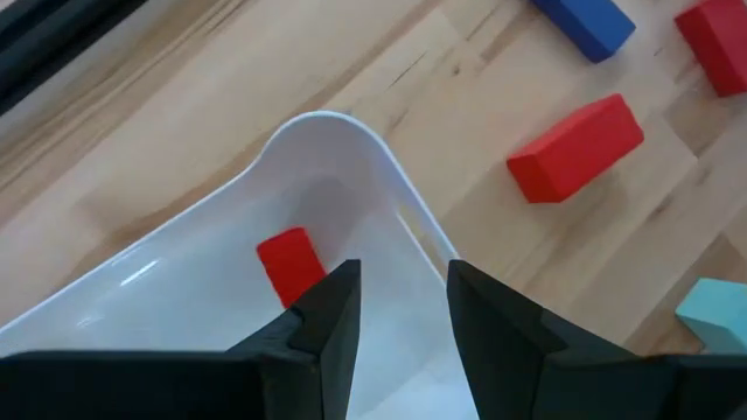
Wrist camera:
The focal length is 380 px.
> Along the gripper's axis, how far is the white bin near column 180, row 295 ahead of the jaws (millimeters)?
66 millimeters
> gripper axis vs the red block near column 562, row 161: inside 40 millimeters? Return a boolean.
False
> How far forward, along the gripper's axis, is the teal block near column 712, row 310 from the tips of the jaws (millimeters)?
89 millimeters
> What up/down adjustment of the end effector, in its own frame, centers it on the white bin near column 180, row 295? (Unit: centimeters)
Down: 4.8 centimeters
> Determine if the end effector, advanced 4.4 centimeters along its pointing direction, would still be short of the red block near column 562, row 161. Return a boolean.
True
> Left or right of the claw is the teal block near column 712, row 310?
Right
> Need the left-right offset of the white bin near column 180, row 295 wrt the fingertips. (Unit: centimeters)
Left: 10.9 centimeters
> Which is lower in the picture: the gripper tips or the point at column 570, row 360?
The point at column 570, row 360
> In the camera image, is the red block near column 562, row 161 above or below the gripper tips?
Above
